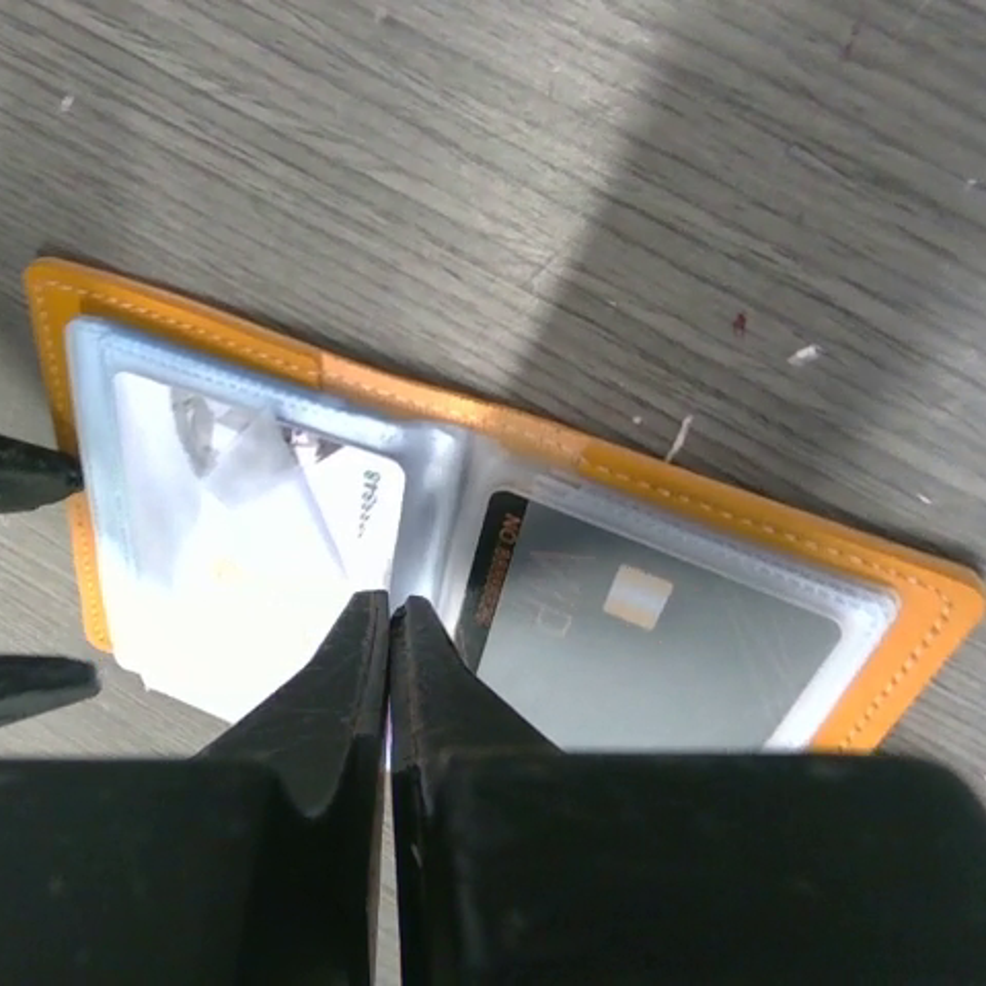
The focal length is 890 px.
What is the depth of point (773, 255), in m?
0.108
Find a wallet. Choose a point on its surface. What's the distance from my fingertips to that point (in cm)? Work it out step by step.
Where the fingertips would meet: pixel (386, 612), depth ≈ 14.9 cm
Wallet: pixel (678, 615), depth ≈ 13.7 cm
Forward = object depth - fingertip depth = 13.7 - 14.9 = -1.2 cm
Right of the fingertips ≈ 4.5 cm
Down from the fingertips ≈ -0.1 cm
Distance = √(forward² + right² + down²) = √((-1.2)² + 4.5² + (-0.1)²) = 4.7 cm
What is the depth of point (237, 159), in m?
0.129
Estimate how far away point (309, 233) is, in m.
0.131
